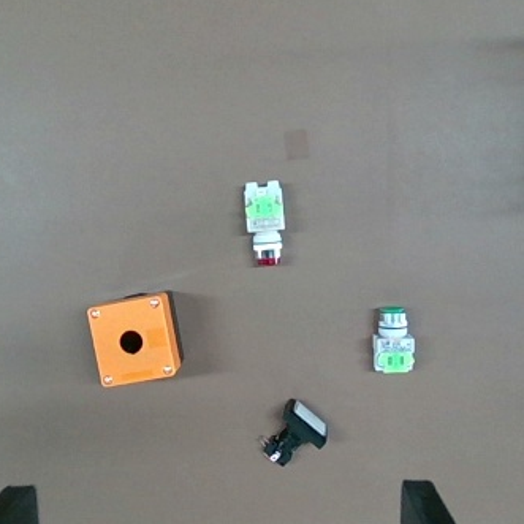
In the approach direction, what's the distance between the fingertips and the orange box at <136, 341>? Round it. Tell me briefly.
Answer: Close to 41 centimeters.
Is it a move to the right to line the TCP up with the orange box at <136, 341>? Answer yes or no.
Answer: no
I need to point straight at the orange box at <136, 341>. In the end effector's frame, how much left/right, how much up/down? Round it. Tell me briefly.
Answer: Move 11 centimeters to the left and 5 centimeters down.
